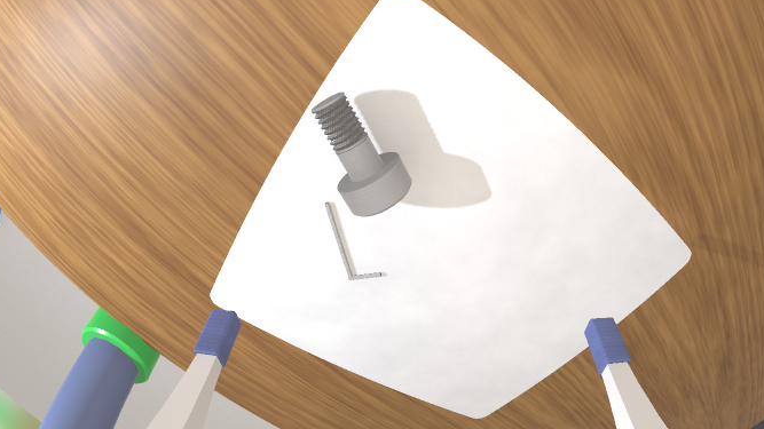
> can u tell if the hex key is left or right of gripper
left
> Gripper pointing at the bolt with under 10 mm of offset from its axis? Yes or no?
no
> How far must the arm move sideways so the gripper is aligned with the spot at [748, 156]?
247 mm to the right
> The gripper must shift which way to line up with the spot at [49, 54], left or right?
left
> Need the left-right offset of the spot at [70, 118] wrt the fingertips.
249 mm to the left
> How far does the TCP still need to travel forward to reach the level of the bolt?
105 mm
